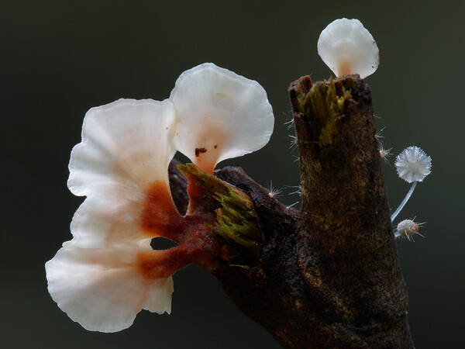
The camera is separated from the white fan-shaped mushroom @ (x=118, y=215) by 1.9 inches.
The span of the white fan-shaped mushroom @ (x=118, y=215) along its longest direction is 0.6 inches.
